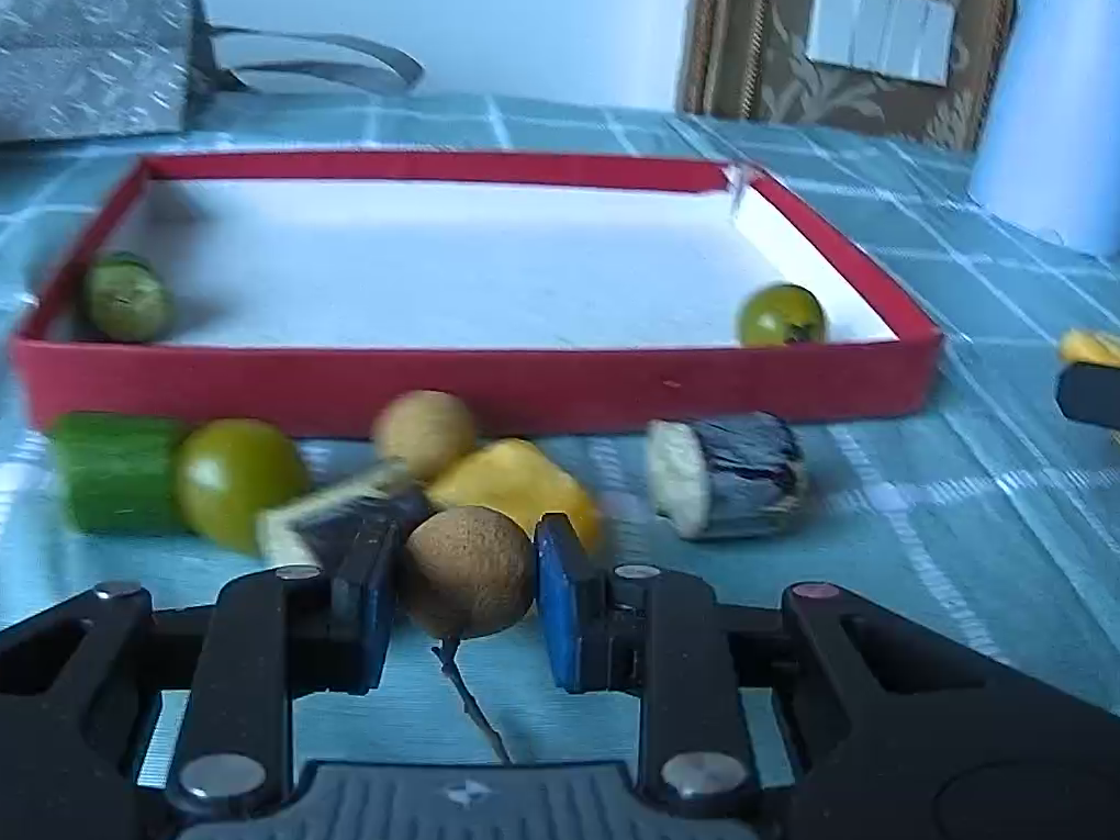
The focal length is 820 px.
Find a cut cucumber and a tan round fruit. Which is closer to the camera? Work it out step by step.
Cut cucumber: pixel (118, 460), depth ≈ 19.0 cm
Tan round fruit: pixel (471, 559), depth ≈ 13.0 cm
Depths: 13.0 < 19.0
Answer: tan round fruit
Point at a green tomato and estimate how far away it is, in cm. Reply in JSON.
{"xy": [782, 312], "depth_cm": 28.2}
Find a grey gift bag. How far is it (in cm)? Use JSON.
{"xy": [25, 44], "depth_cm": 46.2}
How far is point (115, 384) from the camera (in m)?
0.226
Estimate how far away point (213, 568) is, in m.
0.197
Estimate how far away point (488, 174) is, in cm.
41.1
